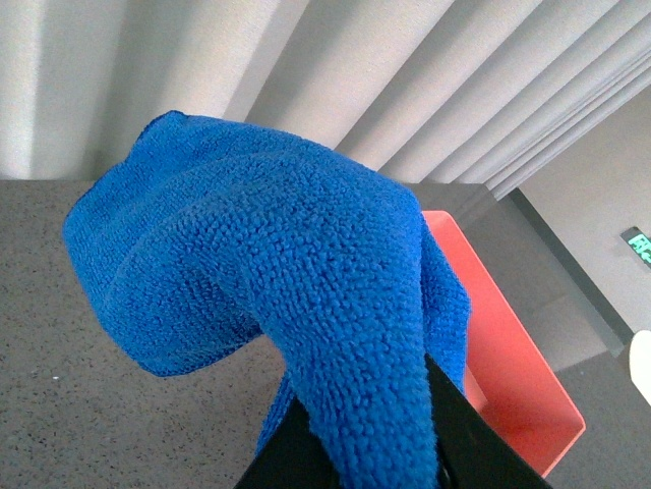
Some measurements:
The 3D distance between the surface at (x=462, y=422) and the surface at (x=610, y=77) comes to 38.2 inches.
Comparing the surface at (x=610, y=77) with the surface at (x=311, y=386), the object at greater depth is the surface at (x=610, y=77).
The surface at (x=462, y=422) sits 2.6 inches from the camera.
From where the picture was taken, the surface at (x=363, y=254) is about 2.9 inches away.
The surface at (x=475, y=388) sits 21.1 inches from the camera.
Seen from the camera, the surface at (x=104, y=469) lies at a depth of 11.6 inches.
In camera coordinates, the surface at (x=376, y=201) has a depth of 3.5 inches.
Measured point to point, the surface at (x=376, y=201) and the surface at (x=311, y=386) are 1.6 inches apart.
